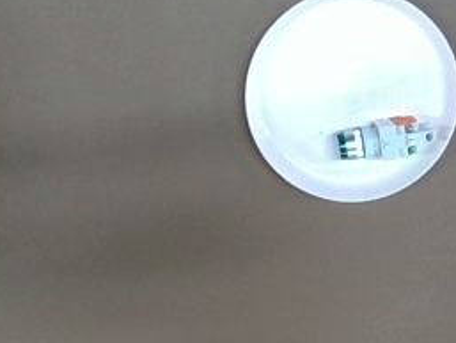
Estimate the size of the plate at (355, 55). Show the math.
Physical size ~ 18.5 cm
Edges: (277, 171), (429, 18)
Apparent size = sqrt((429 - 277)**2 + (171 - 18)**2) = 216 px
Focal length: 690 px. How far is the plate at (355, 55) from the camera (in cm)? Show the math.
Distance = focal length * physical size / apparent size = 690 * 18.5 / 216 = 59.1 cm
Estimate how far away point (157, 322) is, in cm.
64.1
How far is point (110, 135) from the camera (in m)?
0.615
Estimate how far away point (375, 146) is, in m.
0.586
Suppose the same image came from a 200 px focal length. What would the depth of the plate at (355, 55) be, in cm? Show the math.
Distance = focal length * physical size / apparent size = 200 * 18.5 / 216 = 17.1 cm
